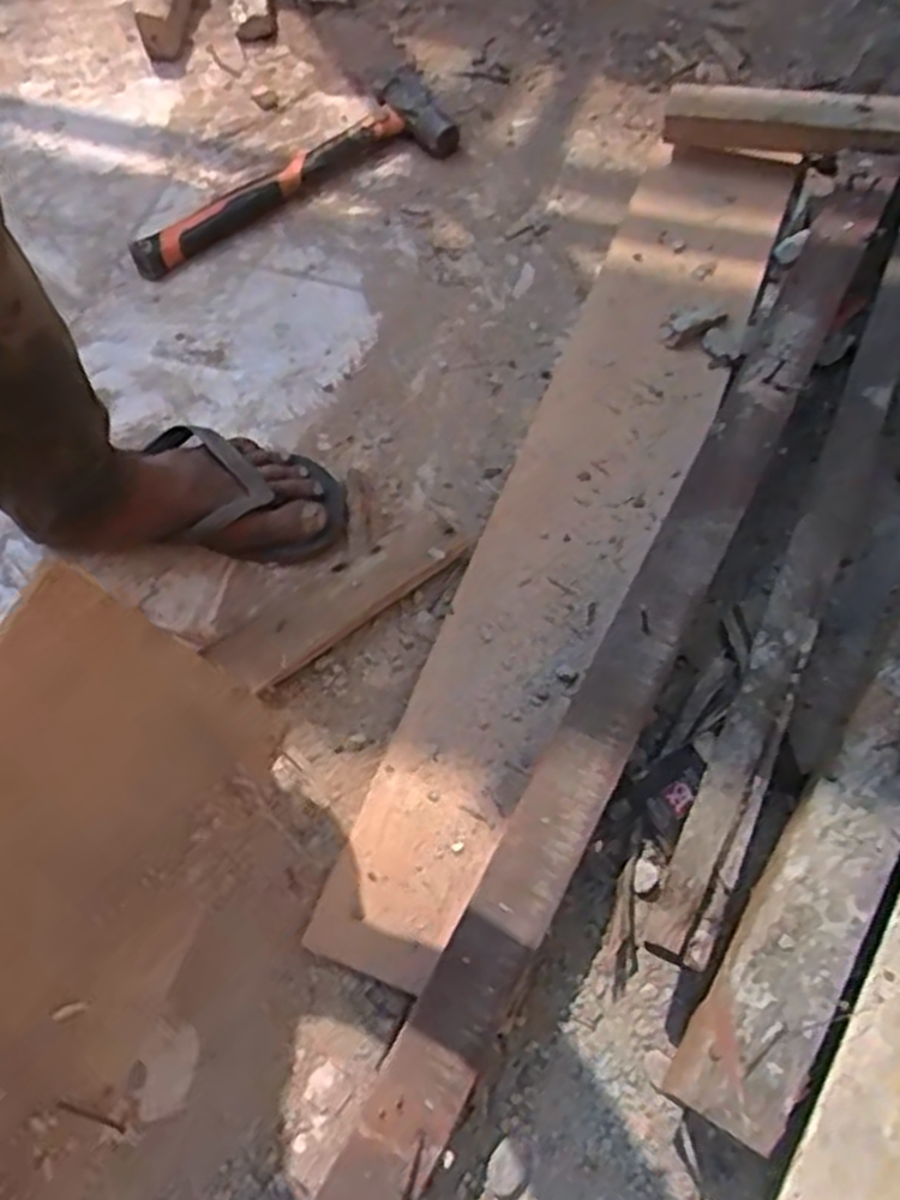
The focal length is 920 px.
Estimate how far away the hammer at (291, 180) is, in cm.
96.3
